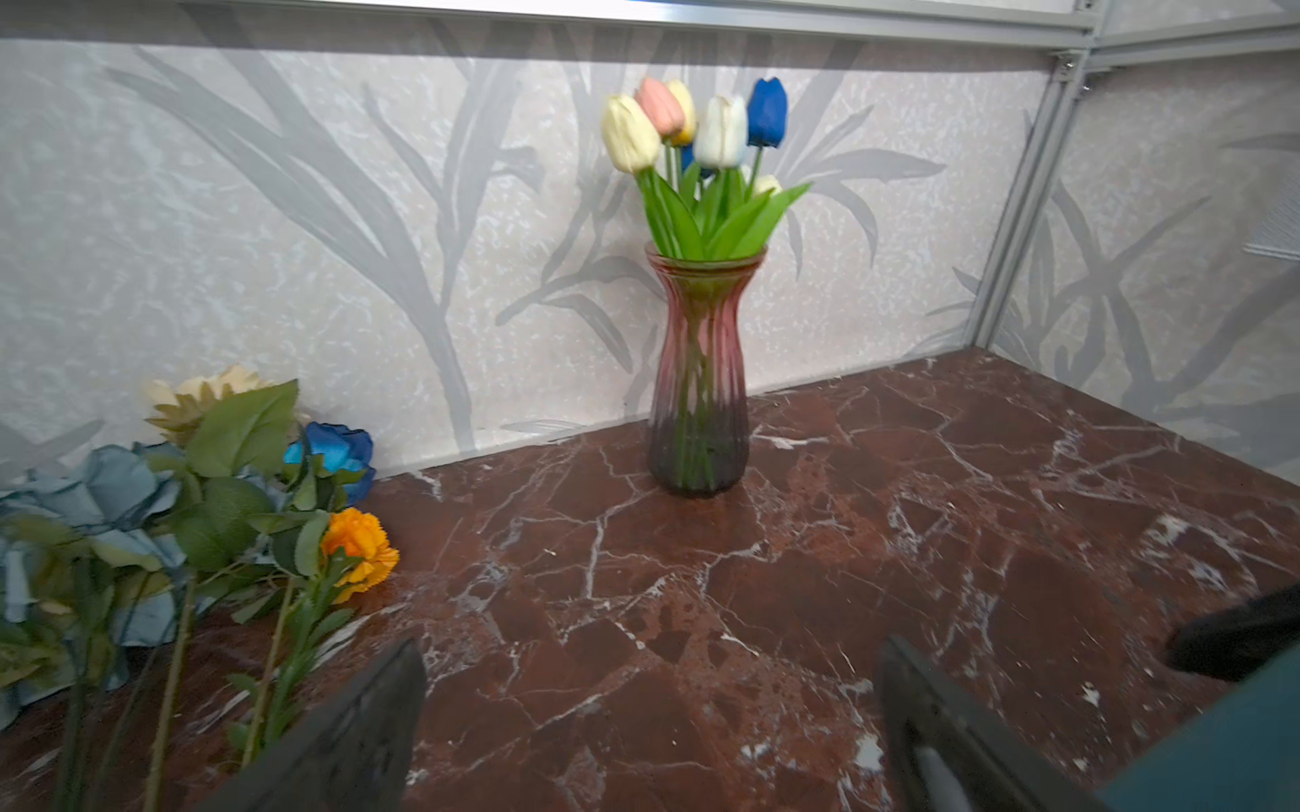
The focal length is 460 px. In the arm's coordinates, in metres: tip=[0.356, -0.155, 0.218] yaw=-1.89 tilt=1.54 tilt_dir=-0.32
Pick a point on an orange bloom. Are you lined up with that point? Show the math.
Orange bloom: pixel (354, 534)
Where the gripper would land if lowered straight down: below the picture
Gap right in the picture ≈ -0.222 m
Gap up in the picture ≈ 0.208 m
Picture right, in the arm's axes = (cos(yaw), sin(yaw)) = (cos(-1.89), sin(-1.89)) = (-0.314, -0.949)
Picture up, in the arm's axes = (-sin(yaw), cos(yaw)) = (0.949, -0.314)
Move = gap right · picture right + gap up · picture up = -0.222 · (-0.314, -0.949) + 0.208 · (0.949, -0.314) = (0.267, 0.145) m
Target = tip + move = (0.356, -0.155) + (0.267, 0.145) = (0.623, -0.010) m
Distance to move = √(0.267² + 0.145²) = 0.304 m
Lined up (within 0.02 m)? 0.304 ≥ 0.02, so no
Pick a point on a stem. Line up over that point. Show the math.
Stem: pixel (187, 607)
Where the gripper would land if lowered straight down: below the picture
Gap right in the picture ≈ -0.297 m
Gap up in the picture ≈ 0.147 m
Picture right, in the arm's axes = (cos(yaw), sin(yaw)) = (cos(-1.89), sin(-1.89)) = (-0.314, -0.949)
Picture up, in the arm's axes = (-sin(yaw), cos(yaw)) = (0.949, -0.314)
Move = gap right · picture right + gap up · picture up = -0.297 · (-0.314, -0.949) + 0.147 · (0.949, -0.314) = (0.233, 0.236) m
Target = tip + move = (0.356, -0.155) + (0.233, 0.236) = (0.589, 0.081) m
Distance to move = √(0.233² + 0.236²) = 0.332 m
Lined up already (within 0.02 m)? 0.332 ≥ 0.02, so no
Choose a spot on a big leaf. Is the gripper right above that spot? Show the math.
Big leaf: pixel (241, 435)
Where the gripper would land if lowered straight down: below the picture
Gap right in the picture ≈ -0.319 m
Gap up in the picture ≈ 0.252 m
Picture right, in the arm's axes = (cos(yaw), sin(yaw)) = (cos(-1.89), sin(-1.89)) = (-0.314, -0.949)
Picture up, in the arm's axes = (-sin(yaw), cos(yaw)) = (0.949, -0.314)
Move = gap right · picture right + gap up · picture up = -0.319 · (-0.314, -0.949) + 0.252 · (0.949, -0.314) = (0.339, 0.224) m
Target = tip + move = (0.356, -0.155) + (0.339, 0.224) = (0.695, 0.069) m
Distance to move = √(0.339² + 0.224²) = 0.406 m
Lined up (within 0.02 m)? 0.406 ≥ 0.02, so no
